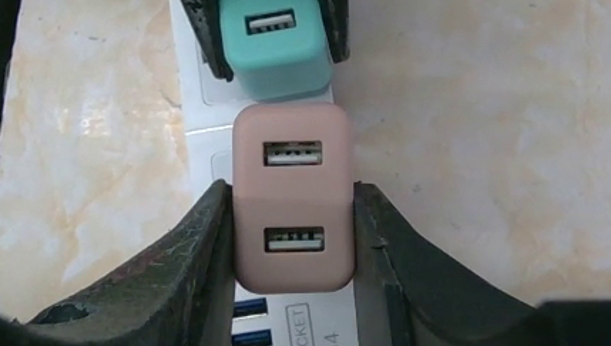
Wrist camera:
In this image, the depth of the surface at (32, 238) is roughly 228 mm.
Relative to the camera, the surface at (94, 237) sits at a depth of 226 mm.
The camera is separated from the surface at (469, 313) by 76 mm.
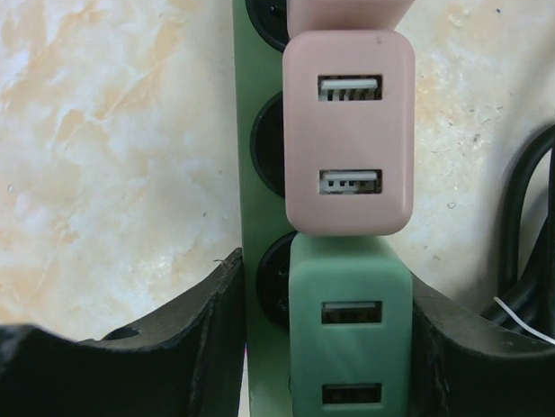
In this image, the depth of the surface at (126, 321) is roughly 170 mm.
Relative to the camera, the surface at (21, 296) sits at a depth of 172 mm.
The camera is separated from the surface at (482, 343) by 62 mm.
